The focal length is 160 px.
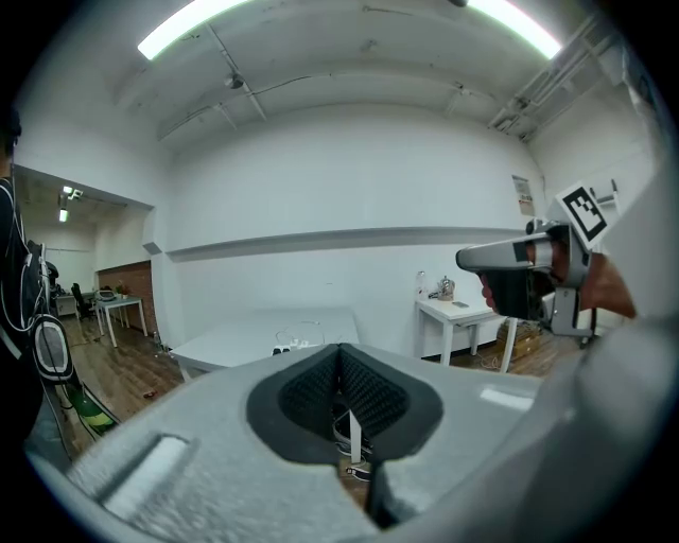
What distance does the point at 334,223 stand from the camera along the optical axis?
1459 millimetres

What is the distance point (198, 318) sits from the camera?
1.76 metres

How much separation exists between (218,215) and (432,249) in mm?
2421

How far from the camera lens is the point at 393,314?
156.7cm

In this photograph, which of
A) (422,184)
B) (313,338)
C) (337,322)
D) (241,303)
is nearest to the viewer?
(313,338)

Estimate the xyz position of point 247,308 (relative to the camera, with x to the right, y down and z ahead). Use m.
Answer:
(-1.058, 0.474, 1.687)

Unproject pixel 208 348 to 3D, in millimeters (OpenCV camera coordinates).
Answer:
(-706, 440, 671)

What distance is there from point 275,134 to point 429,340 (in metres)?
2.98

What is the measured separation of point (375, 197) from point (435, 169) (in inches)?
30.85

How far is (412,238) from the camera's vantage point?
61.12 inches

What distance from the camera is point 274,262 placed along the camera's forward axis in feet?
5.45

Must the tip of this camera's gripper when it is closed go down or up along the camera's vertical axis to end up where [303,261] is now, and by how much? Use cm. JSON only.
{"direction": "up", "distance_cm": 11.7}

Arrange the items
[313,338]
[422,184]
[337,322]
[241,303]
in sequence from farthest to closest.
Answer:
1. [241,303]
2. [422,184]
3. [337,322]
4. [313,338]

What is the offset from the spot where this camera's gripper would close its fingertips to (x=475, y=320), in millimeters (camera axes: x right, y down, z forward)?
(1036, 354, 855)

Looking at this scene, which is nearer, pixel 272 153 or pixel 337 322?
pixel 337 322

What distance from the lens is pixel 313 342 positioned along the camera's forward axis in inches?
32.60

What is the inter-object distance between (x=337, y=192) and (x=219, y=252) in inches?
63.01

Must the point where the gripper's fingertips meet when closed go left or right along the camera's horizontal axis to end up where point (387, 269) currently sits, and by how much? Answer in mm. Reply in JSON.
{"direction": "right", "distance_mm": 487}

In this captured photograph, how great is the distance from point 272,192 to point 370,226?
1.07 meters

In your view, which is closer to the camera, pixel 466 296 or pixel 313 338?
pixel 313 338

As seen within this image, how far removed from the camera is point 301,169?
4.871 feet

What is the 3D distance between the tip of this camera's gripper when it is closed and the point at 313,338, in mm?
848

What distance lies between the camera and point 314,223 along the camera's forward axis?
4.833ft

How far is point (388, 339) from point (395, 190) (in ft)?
5.02

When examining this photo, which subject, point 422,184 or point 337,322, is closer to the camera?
point 337,322

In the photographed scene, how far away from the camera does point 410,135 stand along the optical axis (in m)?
1.41

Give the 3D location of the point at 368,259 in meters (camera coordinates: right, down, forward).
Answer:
(0.301, -0.083, 1.586)
